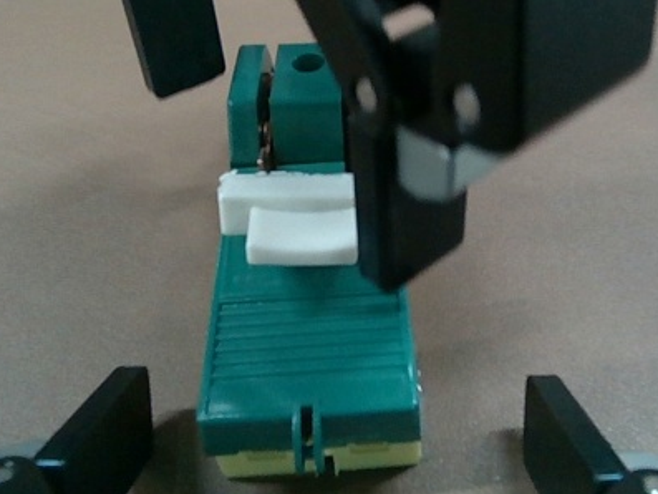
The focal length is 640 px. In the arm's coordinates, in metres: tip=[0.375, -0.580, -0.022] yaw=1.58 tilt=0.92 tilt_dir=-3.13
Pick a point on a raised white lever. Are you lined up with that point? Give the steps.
Raised white lever: pixel (294, 222)
Where the gripper would land, going straight down: (339, 407)
Gap right in the picture ≈ -0.006 m
Gap up in the picture ≈ 0.011 m
Picture right, in the arm's axes = (cos(yaw), sin(yaw)) = (cos(1.58), sin(1.58)) = (-0.009, 1.000)
Picture up, in the arm's axes = (-sin(yaw), cos(yaw)) = (-1.000, -0.009)
Move = gap right · picture right + gap up · picture up = -0.006 · (-0.009, 1.000) + 0.011 · (-1.000, -0.009) = (-0.011, -0.006) m
New position = tip + move = (0.375, -0.580) + (-0.011, -0.006) = (0.364, -0.586) m
Length of the move = √((-0.011)² + (-0.006)²) = 0.013 m
Lined up (within 0.02 m)? 0.013 < 0.02, so yes
